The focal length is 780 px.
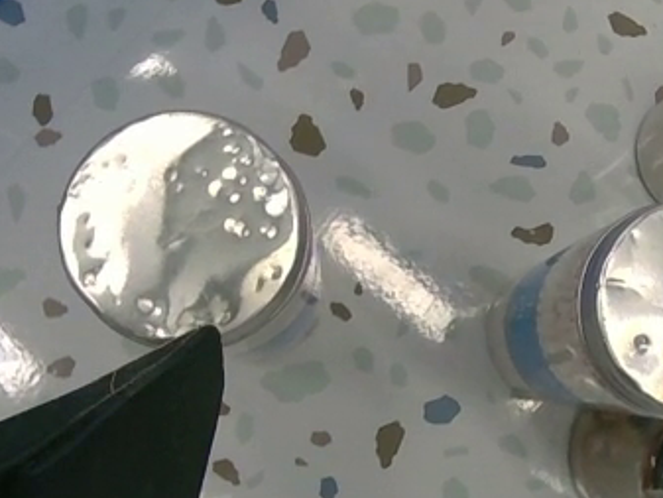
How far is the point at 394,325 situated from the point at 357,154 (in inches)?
3.06

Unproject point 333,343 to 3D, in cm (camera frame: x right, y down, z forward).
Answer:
(0.2, 4.0, 33.4)

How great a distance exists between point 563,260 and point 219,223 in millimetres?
107

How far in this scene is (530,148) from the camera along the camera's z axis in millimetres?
347

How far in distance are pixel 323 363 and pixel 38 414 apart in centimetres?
22.9

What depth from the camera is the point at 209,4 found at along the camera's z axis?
359 mm

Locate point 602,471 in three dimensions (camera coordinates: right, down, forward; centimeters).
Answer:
(10.3, 8.5, 28.2)

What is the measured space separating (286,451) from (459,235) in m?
0.118

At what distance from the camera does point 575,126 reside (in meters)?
0.348

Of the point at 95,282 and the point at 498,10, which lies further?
the point at 498,10

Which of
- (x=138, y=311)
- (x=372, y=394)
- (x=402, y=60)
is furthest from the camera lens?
(x=402, y=60)

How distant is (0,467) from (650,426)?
0.220 metres

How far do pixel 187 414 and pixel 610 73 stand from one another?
288mm

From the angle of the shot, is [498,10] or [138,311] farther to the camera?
[498,10]

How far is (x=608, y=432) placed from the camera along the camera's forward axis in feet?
0.934

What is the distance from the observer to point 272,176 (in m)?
0.192

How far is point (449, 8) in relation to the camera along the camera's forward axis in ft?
1.175

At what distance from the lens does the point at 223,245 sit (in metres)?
0.189

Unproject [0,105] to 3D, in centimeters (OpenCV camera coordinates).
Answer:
(-13.9, -6.1, 35.3)

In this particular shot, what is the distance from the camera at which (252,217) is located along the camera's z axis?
0.190 metres

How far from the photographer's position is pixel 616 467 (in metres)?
0.268

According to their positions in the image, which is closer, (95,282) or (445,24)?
(95,282)

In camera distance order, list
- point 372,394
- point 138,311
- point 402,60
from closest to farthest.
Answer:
point 138,311 → point 372,394 → point 402,60
